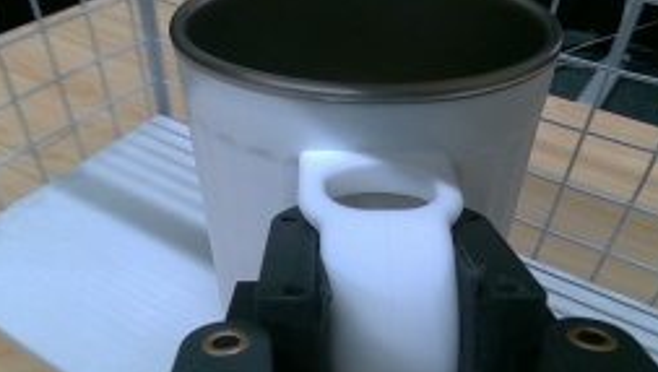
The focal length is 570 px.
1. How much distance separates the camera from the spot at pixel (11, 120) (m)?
About 0.359 metres
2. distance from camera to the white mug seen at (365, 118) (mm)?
About 86 millimetres
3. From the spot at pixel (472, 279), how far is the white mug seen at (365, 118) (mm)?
About 29 millimetres
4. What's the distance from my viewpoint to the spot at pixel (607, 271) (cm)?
About 27.0 centimetres
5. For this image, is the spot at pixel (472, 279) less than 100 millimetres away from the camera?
Yes
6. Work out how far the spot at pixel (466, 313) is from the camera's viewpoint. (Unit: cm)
About 7.2 centimetres
